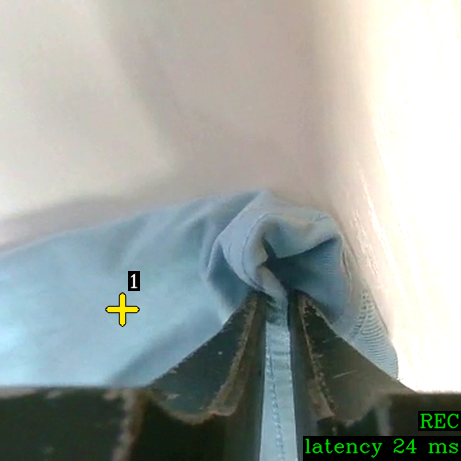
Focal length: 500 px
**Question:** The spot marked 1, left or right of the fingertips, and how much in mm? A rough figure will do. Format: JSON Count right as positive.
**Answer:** {"right_mm": -52}

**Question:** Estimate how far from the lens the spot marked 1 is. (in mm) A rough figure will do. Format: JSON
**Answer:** {"estimate_mm": 163}

